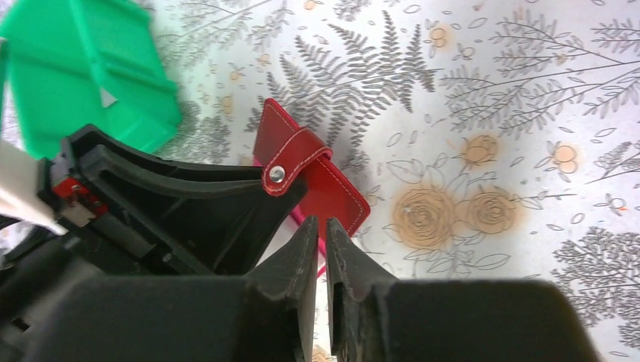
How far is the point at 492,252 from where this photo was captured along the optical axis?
201mm

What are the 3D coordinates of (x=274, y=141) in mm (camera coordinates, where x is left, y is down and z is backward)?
(32, -29, -217)

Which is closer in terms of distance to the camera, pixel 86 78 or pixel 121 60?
pixel 121 60

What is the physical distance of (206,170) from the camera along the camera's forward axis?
0.639 ft

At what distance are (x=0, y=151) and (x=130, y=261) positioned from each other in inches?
2.43

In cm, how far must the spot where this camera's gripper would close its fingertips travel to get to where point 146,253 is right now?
8.2

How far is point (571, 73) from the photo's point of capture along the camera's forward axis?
0.187 m

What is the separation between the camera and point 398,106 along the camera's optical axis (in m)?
0.228

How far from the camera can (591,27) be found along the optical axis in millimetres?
184

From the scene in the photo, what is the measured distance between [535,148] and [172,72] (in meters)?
0.318

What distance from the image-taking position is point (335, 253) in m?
0.101

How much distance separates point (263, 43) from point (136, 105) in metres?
0.115

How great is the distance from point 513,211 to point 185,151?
27.7cm

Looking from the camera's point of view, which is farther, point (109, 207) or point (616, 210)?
point (616, 210)

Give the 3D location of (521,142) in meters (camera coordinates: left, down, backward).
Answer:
(-0.120, -0.026, -0.197)

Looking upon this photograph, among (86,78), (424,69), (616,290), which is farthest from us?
(86,78)

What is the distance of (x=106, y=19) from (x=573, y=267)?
392 millimetres

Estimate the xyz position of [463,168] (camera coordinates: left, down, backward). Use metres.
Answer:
(-0.090, -0.010, -0.210)

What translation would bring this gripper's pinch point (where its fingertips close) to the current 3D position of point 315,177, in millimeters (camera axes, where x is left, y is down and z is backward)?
(4, -23, -57)

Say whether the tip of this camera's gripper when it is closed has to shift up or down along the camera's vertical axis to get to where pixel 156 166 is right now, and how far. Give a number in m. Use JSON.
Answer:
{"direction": "up", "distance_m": 0.028}

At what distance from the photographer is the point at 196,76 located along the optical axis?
30.9 centimetres

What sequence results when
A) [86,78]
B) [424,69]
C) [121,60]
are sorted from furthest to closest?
[86,78]
[121,60]
[424,69]

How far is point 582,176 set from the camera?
0.602 ft

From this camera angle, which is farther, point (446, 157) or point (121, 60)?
point (121, 60)

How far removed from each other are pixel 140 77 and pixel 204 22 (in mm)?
84

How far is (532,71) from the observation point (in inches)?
7.69

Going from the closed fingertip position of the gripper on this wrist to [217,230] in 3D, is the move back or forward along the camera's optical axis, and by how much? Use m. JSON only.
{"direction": "forward", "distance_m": 0.027}
